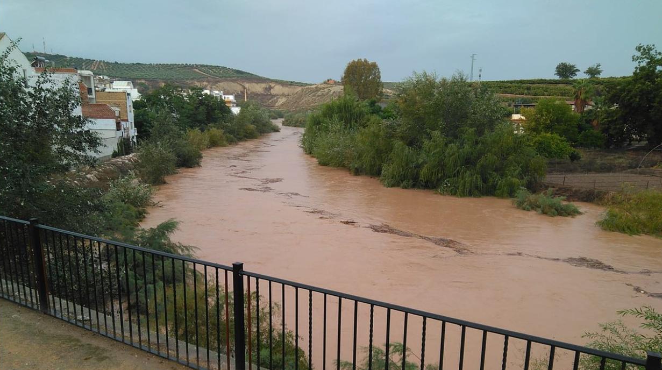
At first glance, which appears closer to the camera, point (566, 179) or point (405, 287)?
point (405, 287)

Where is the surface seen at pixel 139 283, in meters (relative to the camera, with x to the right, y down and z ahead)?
(-3.02, 1.54, 7.10)

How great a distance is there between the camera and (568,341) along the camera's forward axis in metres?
7.79

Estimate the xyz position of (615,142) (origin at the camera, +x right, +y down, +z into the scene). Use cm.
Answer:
(2203, -327, 3499)

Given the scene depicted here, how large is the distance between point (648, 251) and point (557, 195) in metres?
8.15

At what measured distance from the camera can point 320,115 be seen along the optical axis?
38.4 metres

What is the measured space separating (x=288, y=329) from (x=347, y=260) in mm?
4694

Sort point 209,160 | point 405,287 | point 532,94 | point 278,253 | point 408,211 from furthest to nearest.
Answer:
point 532,94 > point 209,160 > point 408,211 > point 278,253 > point 405,287

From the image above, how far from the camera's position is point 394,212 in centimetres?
1815

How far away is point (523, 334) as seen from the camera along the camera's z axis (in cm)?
272

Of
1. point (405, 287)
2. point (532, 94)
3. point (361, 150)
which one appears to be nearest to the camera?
point (405, 287)

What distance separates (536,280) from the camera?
35.1ft

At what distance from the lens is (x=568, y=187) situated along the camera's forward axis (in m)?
21.6

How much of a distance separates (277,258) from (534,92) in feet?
214

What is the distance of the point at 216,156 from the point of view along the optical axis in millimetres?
37794

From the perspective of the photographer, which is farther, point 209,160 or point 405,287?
point 209,160

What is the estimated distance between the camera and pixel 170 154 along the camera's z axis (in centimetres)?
2520

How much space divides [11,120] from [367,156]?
20.8m

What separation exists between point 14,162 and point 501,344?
786cm

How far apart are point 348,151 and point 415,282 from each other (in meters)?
19.5

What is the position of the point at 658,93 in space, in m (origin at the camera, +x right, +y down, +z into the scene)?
(23.28, -6.52, 32.13)

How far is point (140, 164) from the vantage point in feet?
77.2
